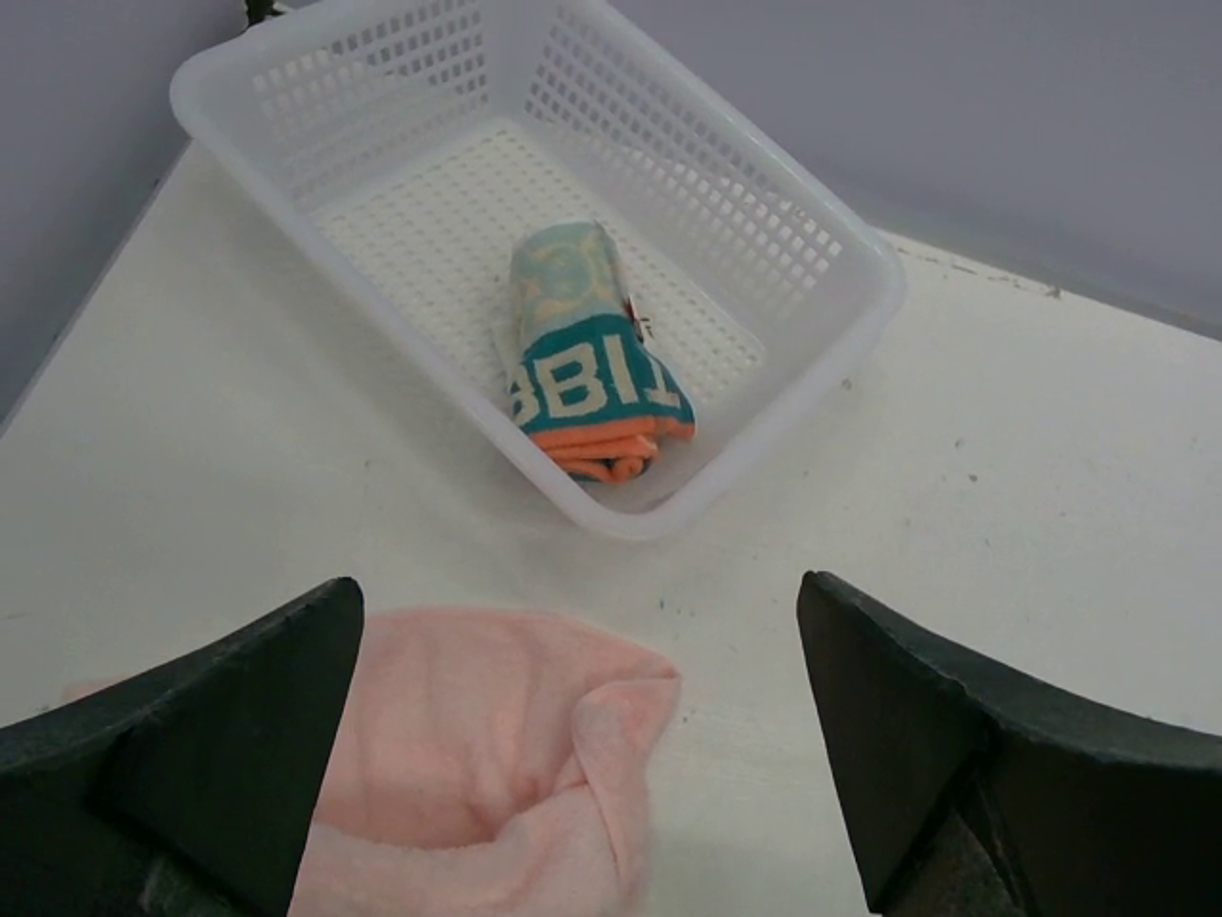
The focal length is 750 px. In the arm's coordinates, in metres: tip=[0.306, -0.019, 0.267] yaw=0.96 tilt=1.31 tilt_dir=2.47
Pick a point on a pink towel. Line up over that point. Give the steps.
Pink towel: at (485, 793)
Where the gripper would land: (493, 731)
Offset right in the picture ≈ -0.002 m
Offset up in the picture ≈ -0.028 m
Picture right, in the arm's axes = (cos(yaw), sin(yaw)) = (cos(0.96), sin(0.96)) = (0.574, 0.819)
Picture up, in the arm's axes = (-sin(yaw), cos(yaw)) = (-0.819, 0.574)
Move = offset right · picture right + offset up · picture up = -0.002 · (0.574, 0.819) + (-0.028) · (-0.819, 0.574) = (0.022, -0.018) m
Target = tip + move = (0.306, -0.019) + (0.022, -0.018) = (0.328, -0.037) m
Distance to move = √(0.022² + (-0.018)²) = 0.028 m
Lined up before moving (within 0.02 m)? 0.028 ≥ 0.02, so no
